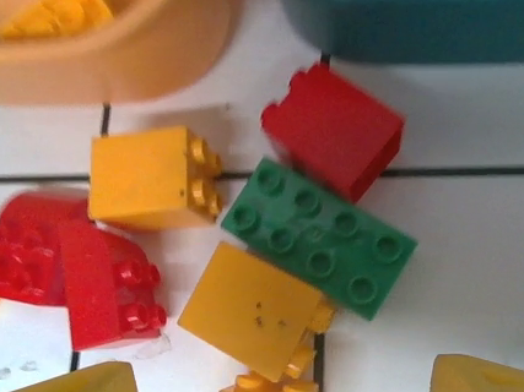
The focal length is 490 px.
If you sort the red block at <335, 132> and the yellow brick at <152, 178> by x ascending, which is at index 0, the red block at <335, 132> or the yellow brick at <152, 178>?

the yellow brick

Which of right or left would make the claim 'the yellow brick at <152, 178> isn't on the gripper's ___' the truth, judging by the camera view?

right

